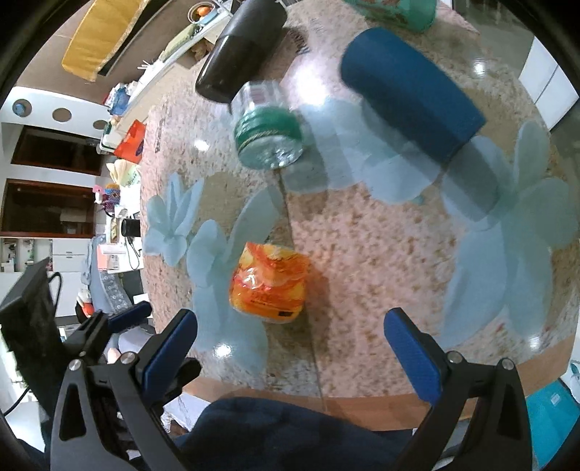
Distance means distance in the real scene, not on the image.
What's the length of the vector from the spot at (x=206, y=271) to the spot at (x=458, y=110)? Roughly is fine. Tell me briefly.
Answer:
Looks like 316 mm.
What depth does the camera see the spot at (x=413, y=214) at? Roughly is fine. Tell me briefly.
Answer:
169 mm.
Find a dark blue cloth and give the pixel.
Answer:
(x=290, y=435)
